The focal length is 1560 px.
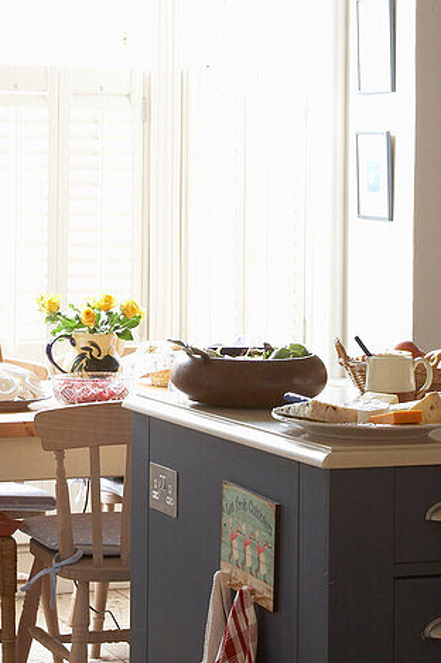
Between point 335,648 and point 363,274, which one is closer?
point 335,648

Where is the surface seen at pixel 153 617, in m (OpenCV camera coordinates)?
(-0.13, 0.56, 3.11)

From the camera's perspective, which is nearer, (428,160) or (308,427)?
(308,427)

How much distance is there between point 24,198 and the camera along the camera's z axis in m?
5.23

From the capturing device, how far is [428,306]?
4.67 metres

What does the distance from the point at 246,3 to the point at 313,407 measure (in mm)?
2898

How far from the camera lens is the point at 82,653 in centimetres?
389

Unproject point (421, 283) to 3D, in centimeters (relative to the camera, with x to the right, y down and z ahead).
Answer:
(60, -14, 466)

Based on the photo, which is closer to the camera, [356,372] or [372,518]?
[372,518]

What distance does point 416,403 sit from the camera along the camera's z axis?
8.60 feet

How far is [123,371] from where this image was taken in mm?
4459

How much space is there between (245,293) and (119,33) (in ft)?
3.31

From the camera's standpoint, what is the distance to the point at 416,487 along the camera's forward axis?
98.1 inches

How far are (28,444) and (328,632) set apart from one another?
1672 mm

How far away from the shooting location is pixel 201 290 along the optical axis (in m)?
5.38

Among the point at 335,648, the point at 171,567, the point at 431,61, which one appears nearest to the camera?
the point at 335,648

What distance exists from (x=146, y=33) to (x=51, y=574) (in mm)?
2084

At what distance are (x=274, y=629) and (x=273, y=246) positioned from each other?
272 cm

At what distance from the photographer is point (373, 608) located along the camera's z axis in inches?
97.5

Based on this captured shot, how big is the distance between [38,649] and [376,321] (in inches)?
56.8

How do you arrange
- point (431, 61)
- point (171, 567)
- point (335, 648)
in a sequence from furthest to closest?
point (431, 61) → point (171, 567) → point (335, 648)

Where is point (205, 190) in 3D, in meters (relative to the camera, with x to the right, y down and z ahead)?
(-0.05, -0.49, 5.35)

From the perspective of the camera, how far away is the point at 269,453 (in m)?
2.62
